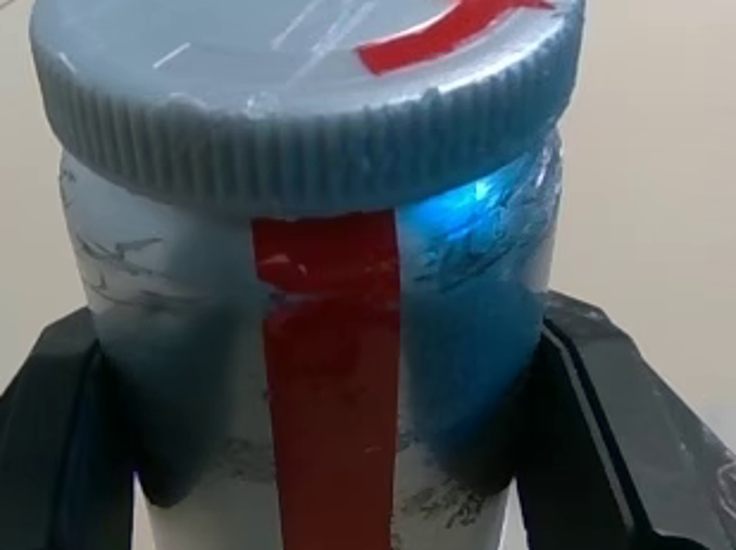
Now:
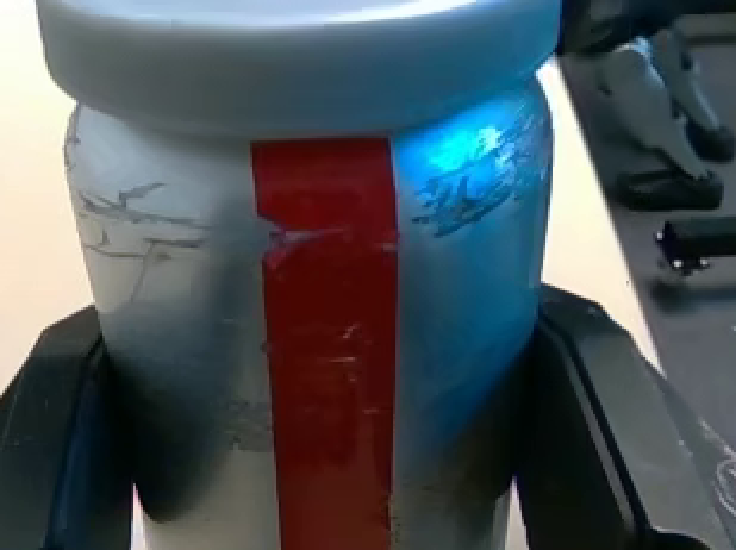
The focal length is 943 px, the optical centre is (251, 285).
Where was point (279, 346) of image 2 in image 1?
moved
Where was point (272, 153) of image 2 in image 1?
moved
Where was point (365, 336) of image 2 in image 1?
moved
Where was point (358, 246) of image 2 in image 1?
moved
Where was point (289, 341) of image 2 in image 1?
moved
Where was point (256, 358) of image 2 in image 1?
moved
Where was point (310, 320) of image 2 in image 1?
moved
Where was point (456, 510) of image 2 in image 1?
on the gripper
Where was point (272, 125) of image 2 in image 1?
moved
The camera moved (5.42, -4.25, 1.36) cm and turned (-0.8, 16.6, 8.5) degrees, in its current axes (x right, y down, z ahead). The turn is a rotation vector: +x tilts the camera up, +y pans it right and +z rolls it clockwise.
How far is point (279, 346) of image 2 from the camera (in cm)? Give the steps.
In image 1: it moved, so can't triangulate
Depth ≈ 9.1 cm
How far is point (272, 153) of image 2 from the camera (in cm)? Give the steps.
In image 1: it moved, so can't triangulate
Depth ≈ 8.3 cm
